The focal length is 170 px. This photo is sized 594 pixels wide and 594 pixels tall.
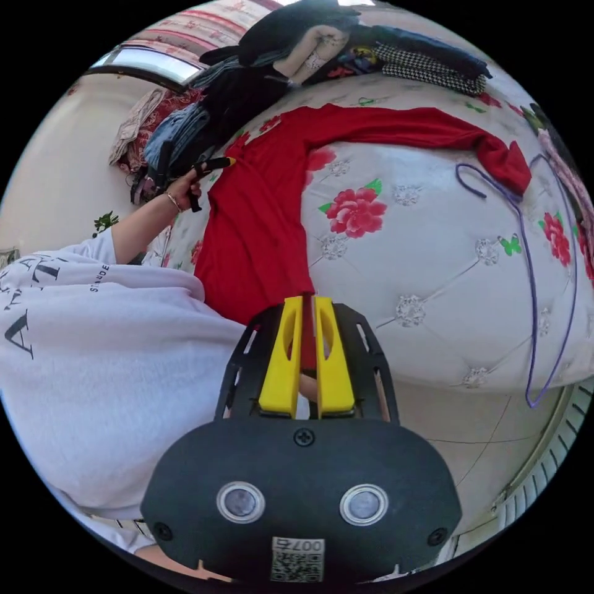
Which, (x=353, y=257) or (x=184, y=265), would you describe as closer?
(x=353, y=257)

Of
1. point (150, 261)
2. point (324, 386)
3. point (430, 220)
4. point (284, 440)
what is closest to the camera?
point (284, 440)

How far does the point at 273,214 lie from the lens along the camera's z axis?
0.911 ft

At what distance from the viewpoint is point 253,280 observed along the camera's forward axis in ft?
0.97

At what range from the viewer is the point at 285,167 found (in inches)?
11.48

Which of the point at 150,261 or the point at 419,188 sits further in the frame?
the point at 150,261

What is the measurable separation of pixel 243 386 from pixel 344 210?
245mm

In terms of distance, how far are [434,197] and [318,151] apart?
0.746 feet

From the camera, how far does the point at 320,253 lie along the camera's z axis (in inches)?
9.26

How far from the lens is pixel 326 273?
0.23 meters

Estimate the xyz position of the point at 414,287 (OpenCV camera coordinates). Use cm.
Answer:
(13.0, -1.7, 16.9)

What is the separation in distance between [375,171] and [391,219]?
0.296ft

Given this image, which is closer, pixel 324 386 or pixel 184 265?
pixel 324 386

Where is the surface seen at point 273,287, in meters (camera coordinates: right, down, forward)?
(-0.038, -0.024, 0.264)

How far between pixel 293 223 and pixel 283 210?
0.04 meters

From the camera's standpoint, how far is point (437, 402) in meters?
0.14

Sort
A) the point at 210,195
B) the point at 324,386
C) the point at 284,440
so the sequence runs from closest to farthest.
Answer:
the point at 284,440
the point at 324,386
the point at 210,195

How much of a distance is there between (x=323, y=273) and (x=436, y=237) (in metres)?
0.15

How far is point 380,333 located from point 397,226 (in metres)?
0.13

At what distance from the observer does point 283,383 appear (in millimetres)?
67

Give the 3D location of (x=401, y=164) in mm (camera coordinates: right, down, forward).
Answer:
(150, -200, 178)

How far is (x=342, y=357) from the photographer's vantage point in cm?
7.6

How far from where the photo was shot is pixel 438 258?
0.15 metres
